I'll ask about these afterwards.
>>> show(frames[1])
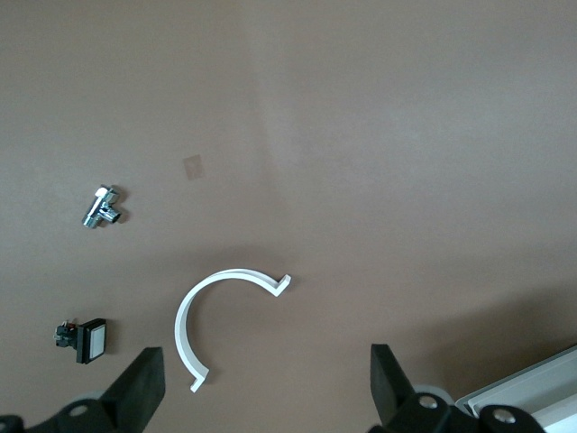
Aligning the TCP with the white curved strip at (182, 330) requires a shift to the left.
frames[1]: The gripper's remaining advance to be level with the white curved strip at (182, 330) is 29 cm.
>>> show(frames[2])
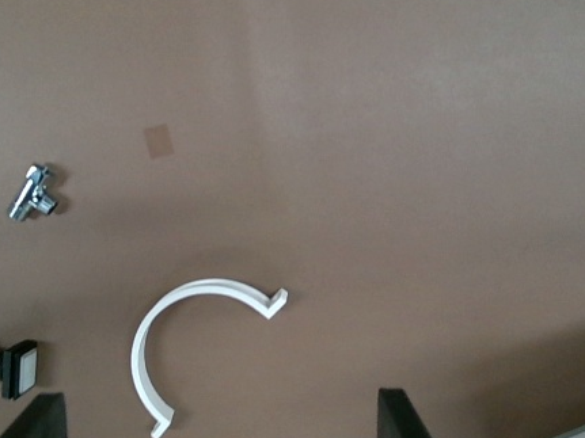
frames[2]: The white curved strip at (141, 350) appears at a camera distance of 53 cm.
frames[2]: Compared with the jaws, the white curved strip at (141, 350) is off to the left.
